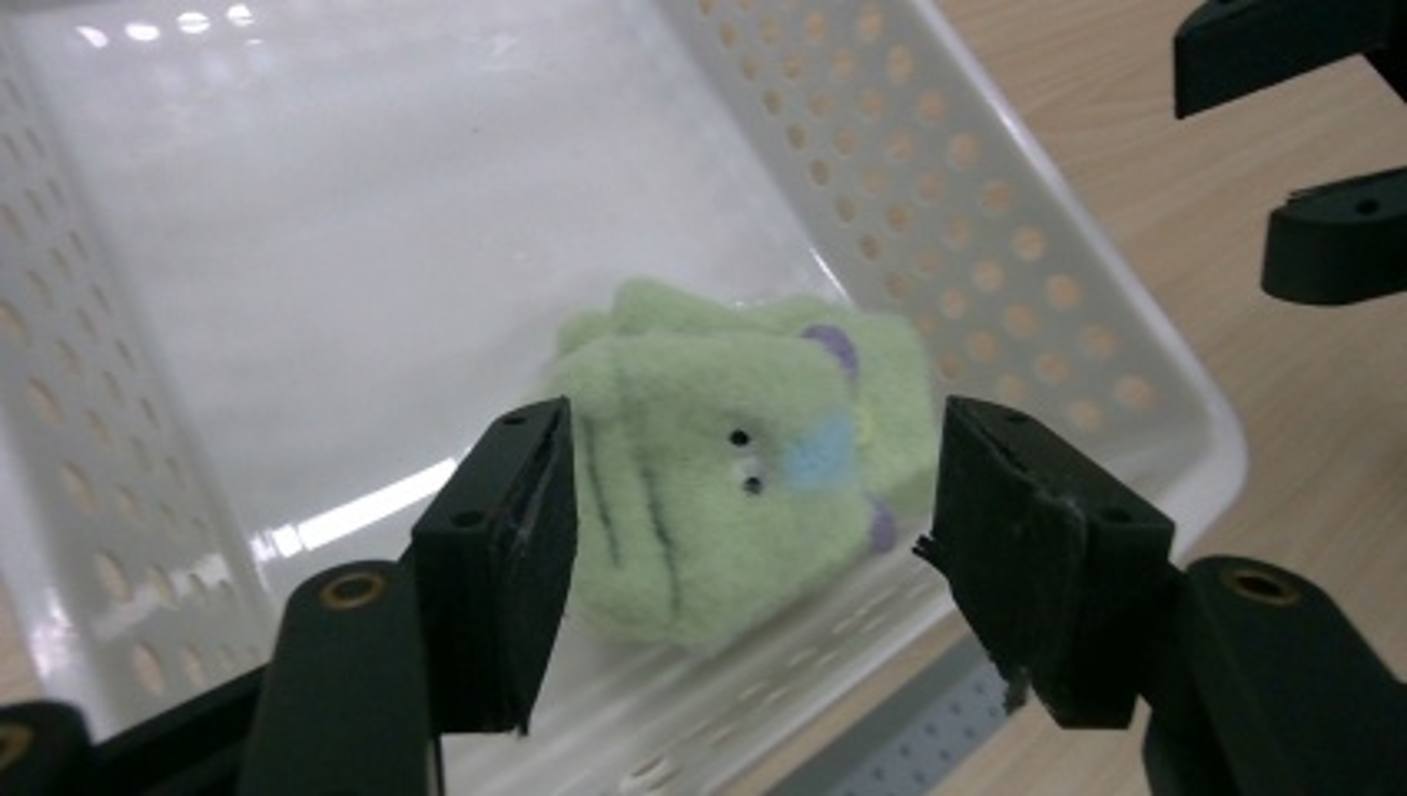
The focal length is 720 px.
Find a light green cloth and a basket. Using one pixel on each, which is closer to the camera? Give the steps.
Light green cloth: at (758, 449), depth ≈ 15.6 cm
Basket: at (330, 190), depth ≈ 20.7 cm
Compare the depths: 15.6 < 20.7
Closer: light green cloth
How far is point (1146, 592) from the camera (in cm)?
6.9
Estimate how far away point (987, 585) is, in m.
0.088
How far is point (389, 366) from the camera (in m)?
0.195
